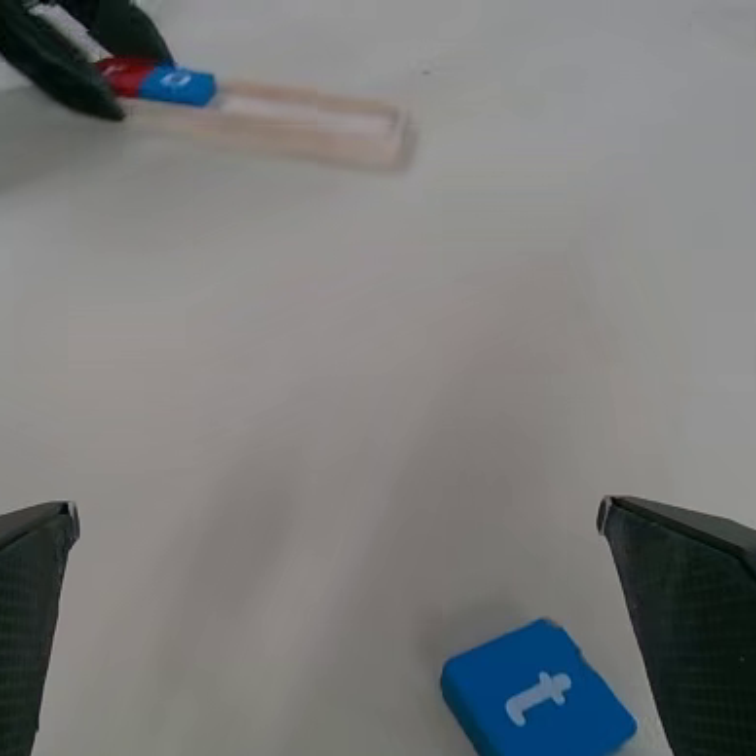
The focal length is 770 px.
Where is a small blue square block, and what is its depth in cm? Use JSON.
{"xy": [540, 716], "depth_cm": 16.4}
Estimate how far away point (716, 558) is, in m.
0.077
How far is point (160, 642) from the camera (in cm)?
18.2
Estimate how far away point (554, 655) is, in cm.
17.3
